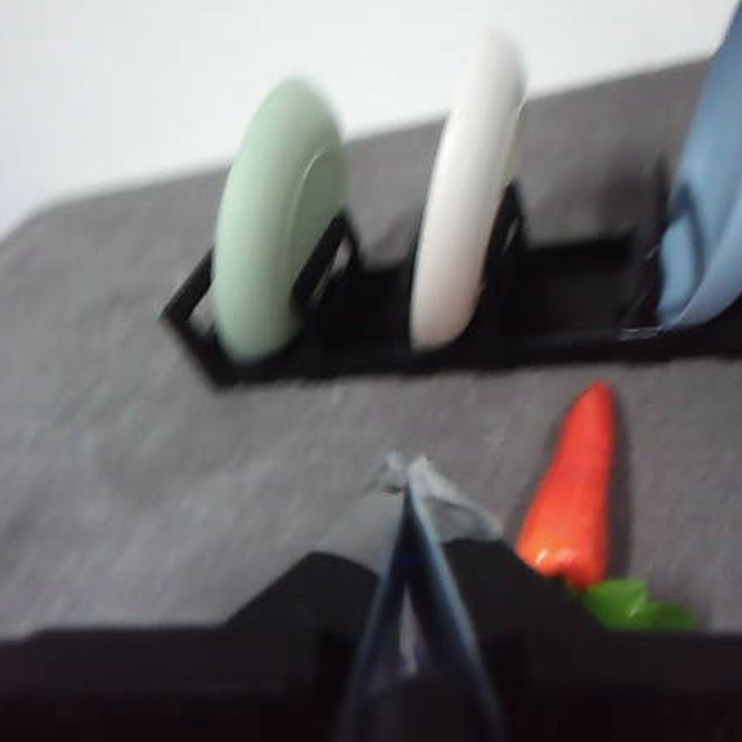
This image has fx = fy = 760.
After a 13 cm push forward along its pointing axis, is the end effector still shy of the carrot seen at [575, 487]? Write 1 for yes and 0 for no. 1
Relative to the hand, does the carrot seen at [575, 487] fall on the left or right? Right
To aim at the carrot seen at [575, 487], must I shift up or down in what my camera sees? Down
